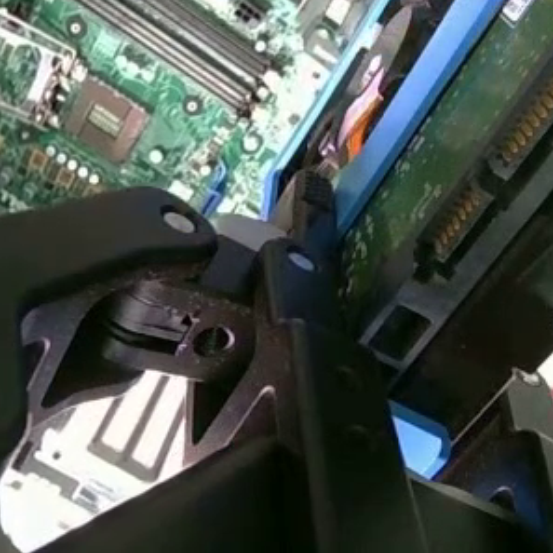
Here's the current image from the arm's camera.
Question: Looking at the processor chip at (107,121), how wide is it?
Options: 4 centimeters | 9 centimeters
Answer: 4 centimeters

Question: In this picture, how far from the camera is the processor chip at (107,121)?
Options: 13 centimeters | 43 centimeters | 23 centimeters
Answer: 43 centimeters

